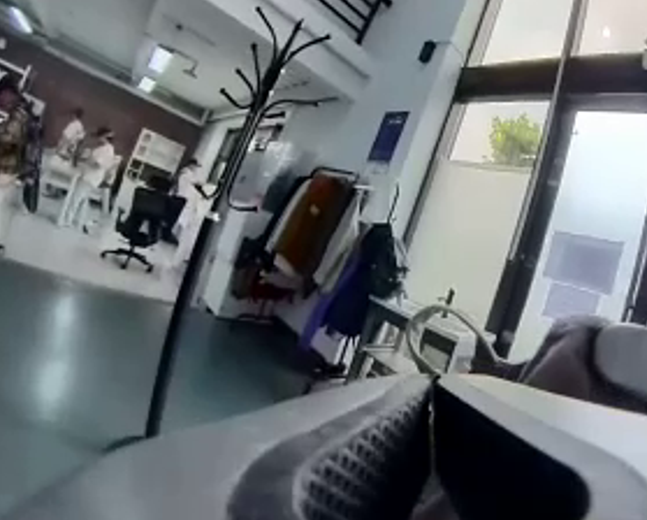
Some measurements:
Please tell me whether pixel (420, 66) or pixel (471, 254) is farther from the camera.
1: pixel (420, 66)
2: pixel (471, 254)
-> 1: pixel (420, 66)
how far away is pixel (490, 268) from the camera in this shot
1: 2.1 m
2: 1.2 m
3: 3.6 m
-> 1: 2.1 m
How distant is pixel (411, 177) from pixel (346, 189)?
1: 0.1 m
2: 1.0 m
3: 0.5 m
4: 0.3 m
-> 3: 0.5 m
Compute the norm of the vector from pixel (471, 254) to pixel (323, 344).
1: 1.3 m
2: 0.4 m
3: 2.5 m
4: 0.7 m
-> 1: 1.3 m
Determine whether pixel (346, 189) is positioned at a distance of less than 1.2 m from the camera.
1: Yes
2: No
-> 2: No
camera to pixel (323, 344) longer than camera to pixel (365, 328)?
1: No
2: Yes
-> 2: Yes
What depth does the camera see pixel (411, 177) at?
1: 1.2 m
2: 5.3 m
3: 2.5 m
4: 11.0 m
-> 3: 2.5 m
